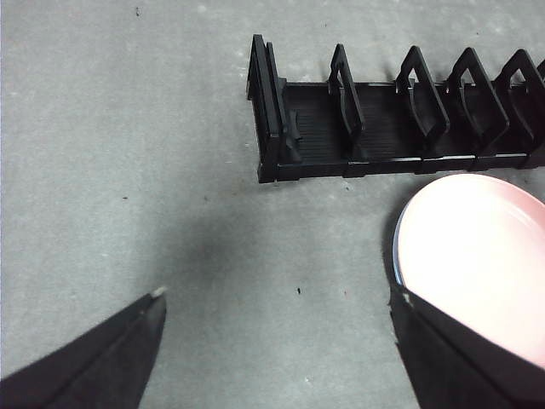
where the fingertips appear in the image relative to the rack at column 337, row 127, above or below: below
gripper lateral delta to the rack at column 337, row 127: right: 6.3 centimetres
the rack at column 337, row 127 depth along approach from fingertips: 32.3 centimetres
